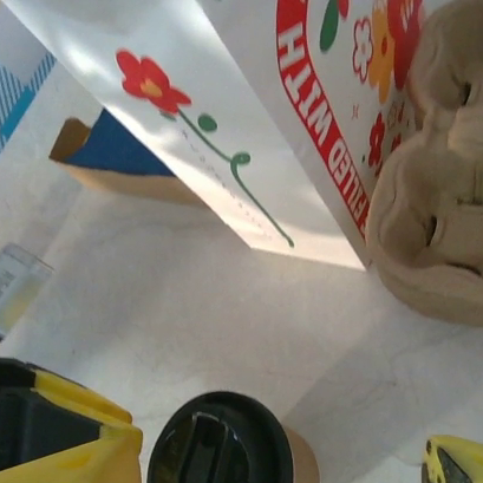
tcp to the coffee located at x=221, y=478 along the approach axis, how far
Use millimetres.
99

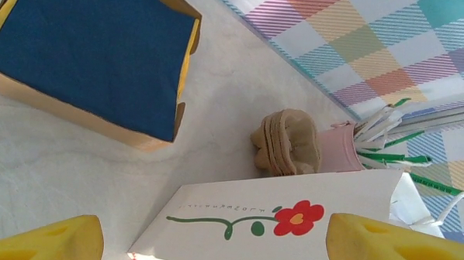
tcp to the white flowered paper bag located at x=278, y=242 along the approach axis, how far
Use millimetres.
86

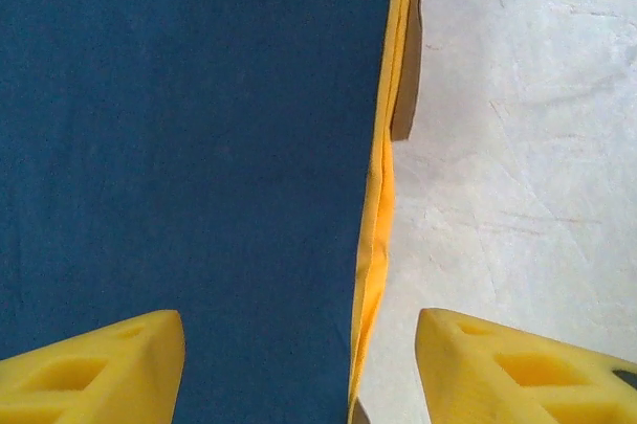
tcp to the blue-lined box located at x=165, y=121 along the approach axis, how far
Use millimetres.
47

